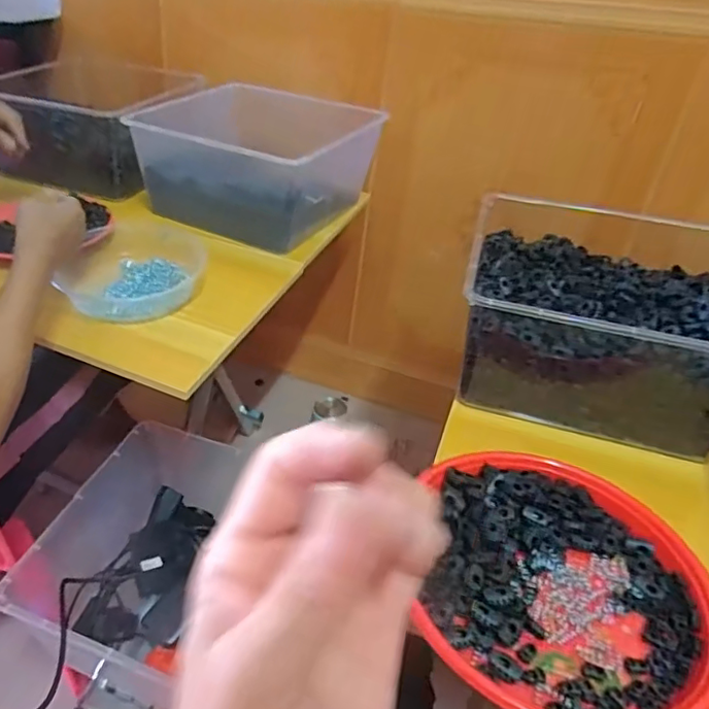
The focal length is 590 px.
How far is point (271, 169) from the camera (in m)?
0.863
